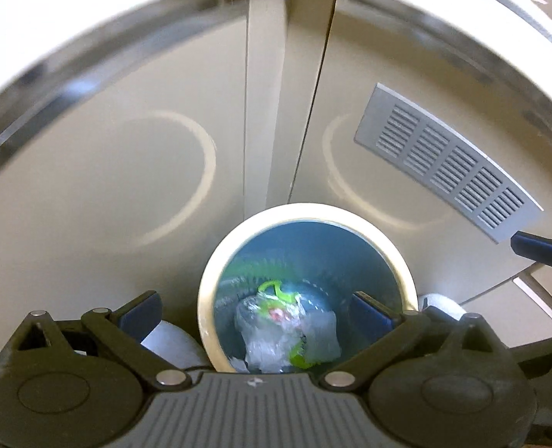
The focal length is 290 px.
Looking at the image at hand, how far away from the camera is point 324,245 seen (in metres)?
0.47

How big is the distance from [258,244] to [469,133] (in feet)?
1.08

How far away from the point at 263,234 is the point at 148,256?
0.18m

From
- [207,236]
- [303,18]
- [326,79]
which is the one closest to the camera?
[303,18]

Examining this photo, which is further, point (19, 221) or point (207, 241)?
point (207, 241)

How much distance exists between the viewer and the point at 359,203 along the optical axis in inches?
15.83

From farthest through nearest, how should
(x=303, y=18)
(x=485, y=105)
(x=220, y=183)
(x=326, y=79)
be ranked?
(x=220, y=183) > (x=326, y=79) > (x=303, y=18) > (x=485, y=105)

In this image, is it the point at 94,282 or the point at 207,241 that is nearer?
the point at 94,282

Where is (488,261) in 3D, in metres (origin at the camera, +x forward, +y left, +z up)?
(0.307, -0.288, -0.050)

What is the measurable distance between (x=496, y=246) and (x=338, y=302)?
0.34m

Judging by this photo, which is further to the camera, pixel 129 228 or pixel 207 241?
pixel 207 241

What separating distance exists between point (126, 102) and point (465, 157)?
0.992 ft

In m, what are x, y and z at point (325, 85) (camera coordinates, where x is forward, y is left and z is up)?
(0.289, -0.056, 0.153)

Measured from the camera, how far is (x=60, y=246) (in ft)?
0.53

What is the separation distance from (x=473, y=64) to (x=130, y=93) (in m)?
0.26

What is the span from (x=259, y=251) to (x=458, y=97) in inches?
14.27

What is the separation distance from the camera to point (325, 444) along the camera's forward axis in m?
0.04

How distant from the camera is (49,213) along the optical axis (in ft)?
0.46

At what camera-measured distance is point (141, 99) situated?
161mm

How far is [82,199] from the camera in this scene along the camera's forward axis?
161 millimetres

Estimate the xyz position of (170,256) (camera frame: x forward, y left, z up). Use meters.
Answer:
(0.333, 0.128, -0.040)

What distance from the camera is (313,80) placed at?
0.962 feet

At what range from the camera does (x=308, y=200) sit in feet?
1.55
